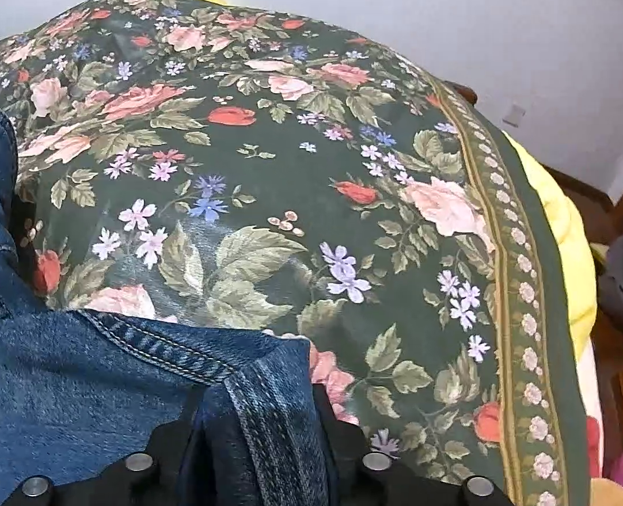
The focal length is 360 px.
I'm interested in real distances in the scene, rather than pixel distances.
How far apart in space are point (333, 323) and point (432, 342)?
4.3 centimetres

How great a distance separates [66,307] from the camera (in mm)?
114

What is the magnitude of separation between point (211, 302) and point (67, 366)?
0.058m

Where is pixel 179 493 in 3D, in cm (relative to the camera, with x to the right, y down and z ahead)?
(-2.7, 5.2, 6.0)

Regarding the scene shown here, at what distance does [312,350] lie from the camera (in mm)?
123

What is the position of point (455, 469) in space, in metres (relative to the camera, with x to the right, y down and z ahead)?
(0.056, 0.075, 0.104)

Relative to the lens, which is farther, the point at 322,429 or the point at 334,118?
the point at 334,118

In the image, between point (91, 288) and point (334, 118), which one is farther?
point (334, 118)

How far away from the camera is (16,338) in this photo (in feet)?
0.284

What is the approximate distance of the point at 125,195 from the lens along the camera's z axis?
13.8 centimetres

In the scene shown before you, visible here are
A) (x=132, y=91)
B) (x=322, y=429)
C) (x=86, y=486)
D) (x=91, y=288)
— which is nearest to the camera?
(x=86, y=486)

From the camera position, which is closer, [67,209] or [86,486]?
[86,486]

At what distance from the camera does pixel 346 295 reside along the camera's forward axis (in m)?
0.138

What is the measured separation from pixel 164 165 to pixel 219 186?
0.030m

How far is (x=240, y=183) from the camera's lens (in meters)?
0.158

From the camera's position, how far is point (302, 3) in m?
0.973

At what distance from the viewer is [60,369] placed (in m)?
0.091

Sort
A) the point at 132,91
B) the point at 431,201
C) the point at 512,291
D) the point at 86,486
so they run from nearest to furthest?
the point at 86,486
the point at 512,291
the point at 431,201
the point at 132,91

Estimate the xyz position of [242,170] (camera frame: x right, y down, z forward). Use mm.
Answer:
(-32, -40, 165)

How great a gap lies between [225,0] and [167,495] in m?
1.287

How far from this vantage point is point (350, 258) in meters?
0.149

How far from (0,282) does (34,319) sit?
23 millimetres

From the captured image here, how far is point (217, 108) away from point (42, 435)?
7.81 inches
